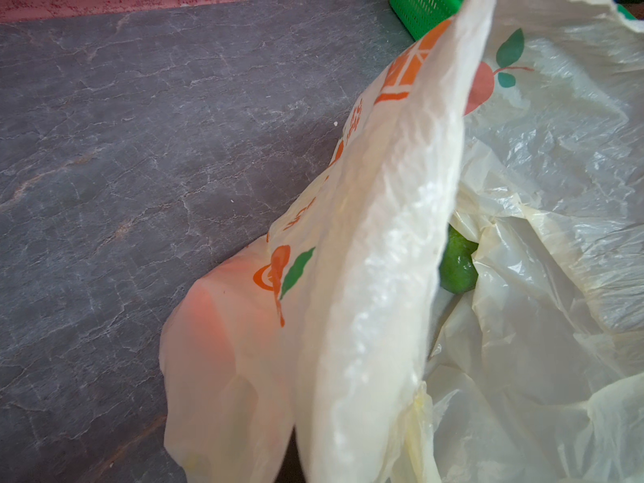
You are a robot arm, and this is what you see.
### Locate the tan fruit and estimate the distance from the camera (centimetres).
Not in the image

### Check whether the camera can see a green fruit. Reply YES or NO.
YES

